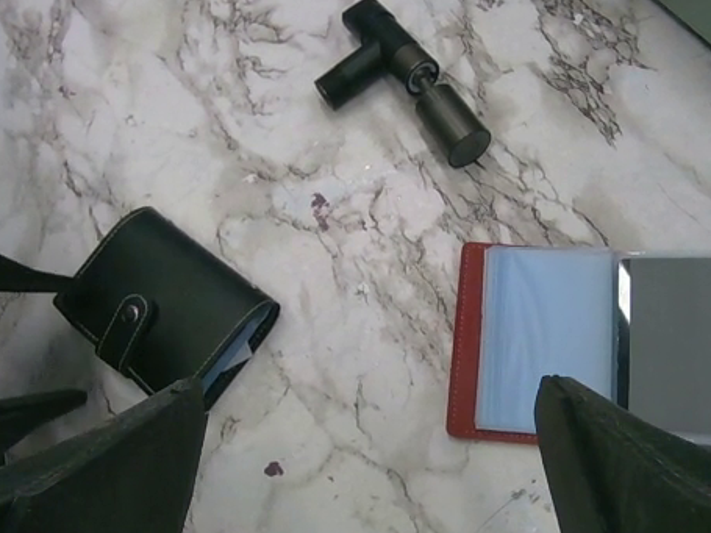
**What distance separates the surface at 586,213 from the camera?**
Approximately 33.0 cm

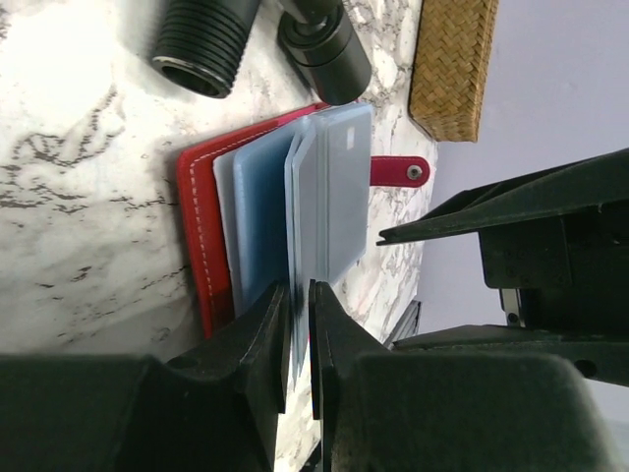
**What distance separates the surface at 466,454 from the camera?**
Approximately 2.9 cm

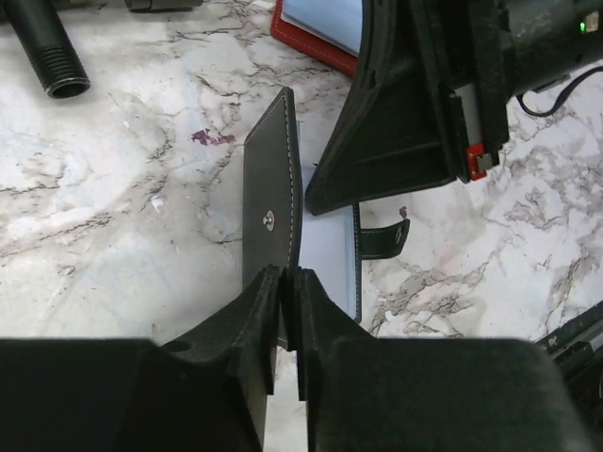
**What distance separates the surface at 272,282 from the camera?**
Approximately 12.9 cm

